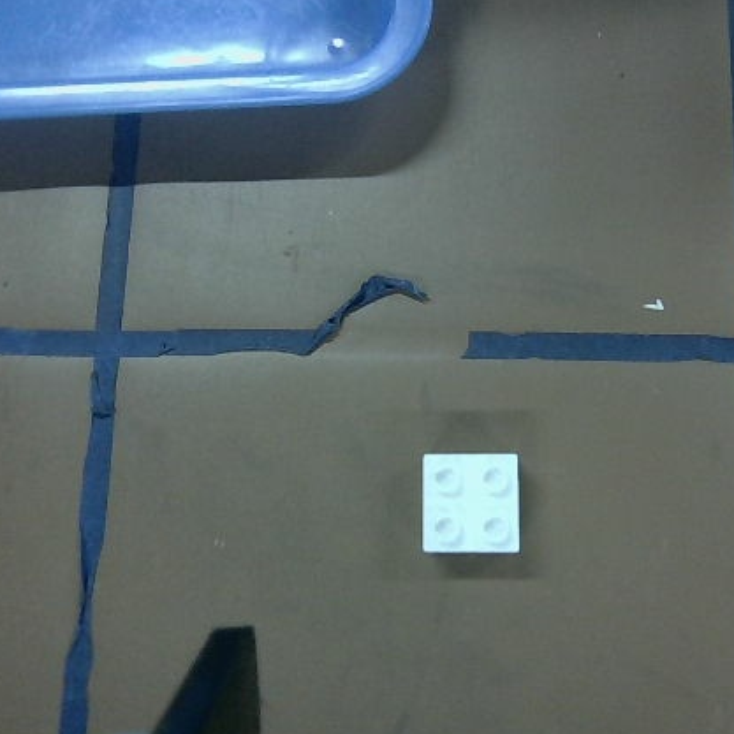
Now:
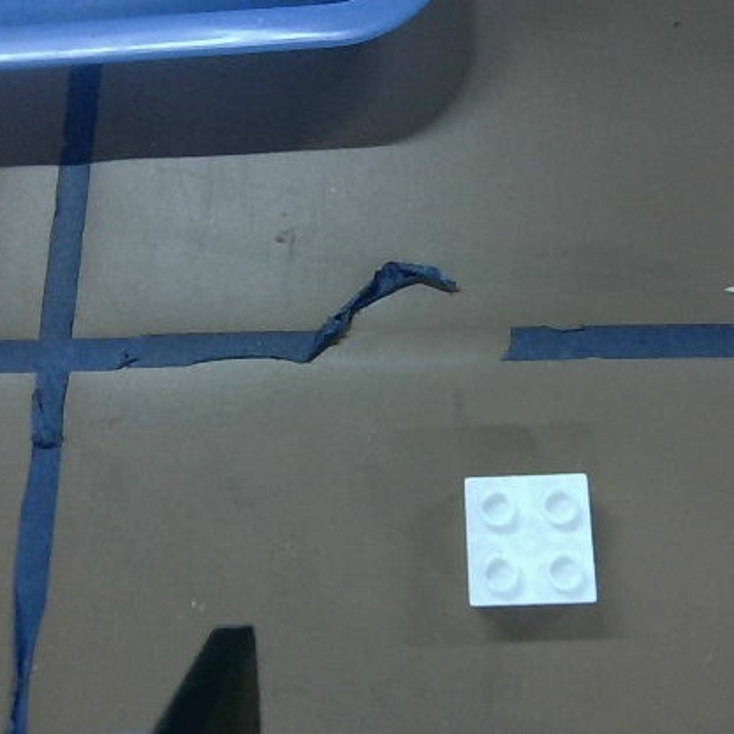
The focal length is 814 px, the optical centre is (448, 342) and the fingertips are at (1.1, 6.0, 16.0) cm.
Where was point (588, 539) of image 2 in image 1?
[515, 504]
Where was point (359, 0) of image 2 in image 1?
[354, 65]
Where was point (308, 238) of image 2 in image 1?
[310, 253]
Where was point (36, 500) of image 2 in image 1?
[95, 458]
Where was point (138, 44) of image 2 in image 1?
[172, 97]
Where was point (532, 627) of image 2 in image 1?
[472, 568]
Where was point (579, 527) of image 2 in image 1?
[509, 495]
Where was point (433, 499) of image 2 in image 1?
[402, 467]
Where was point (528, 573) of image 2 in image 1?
[467, 528]
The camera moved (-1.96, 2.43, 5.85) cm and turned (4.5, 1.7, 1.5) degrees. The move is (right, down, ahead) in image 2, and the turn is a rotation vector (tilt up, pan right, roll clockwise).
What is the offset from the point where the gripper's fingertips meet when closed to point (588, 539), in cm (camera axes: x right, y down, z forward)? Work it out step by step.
In image 1: (515, 504)
Lens distortion: small
Corrected for the turn = (515, 504) rotated by (-4.5, -1.7, -1.5) degrees = (497, 570)
Disparity in x = 497 − 588 = -91 px
Pixels from centre = 497 − 448 = 49 px
Depth = (focal length × move right − pixels from centre × move ahead) ÷ disparity = (814 × (-1.96) − 49 × 5.85) ÷ (-91) = (-1595.44 − 286.65) ÷ (-91) = -1882.09 ÷ (-91) = 20.7 cm
Right of the camera = (x − centre x) × depth ÷ focal length = (588 − 448) × 20.7 ÷ 814 = 3.6 cm
Down from the camera = (y − centre y) × depth ÷ focal length = (539 − 342) × 20.7 ÷ 814 = 5.0 cm
From the fingertips = (right, down, depth) − fingertips = (3.6, 5.0, 20.7) − (1.1, 6.0, 16.0) = (2.5, -1.0, 4.7) cm
Between the fingers? no
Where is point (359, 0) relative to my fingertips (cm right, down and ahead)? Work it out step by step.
In image 1: (354, 65)
Lens distortion: small
Corrected for the turn = (354, 65) rotated by (-4.5, -1.7, -1.5) degrees = (326, 136)
Disparity in y = 136 − 0 = 136 px
Pixels from centre = 136 − 342 = -206 px
Depth = (focal length × move down − pixels from centre × move ahead) ÷ disparity = (814 × 2.43 − (-206) × 5.85) ÷ 136 = (1978.02 − (-1205.1)) ÷ 136 = 3183.12 ÷ 136 = 23.4 cm
Right of the camera = (x − centre x) × depth ÷ focal length = (359 − 448) × 23.4 ÷ 814 = -2.6 cm
Down from the camera = (y − centre y) × depth ÷ focal length = (0 − 342) × 23.4 ÷ 814 = -9.8 cm
From the fingertips = (right, down, depth) − fingertips = (-2.6, -9.8, 23.4) − (1.1, 6.0, 16.0) = (-3.7, -15.8, 7.4) cm
Between the fingers? no
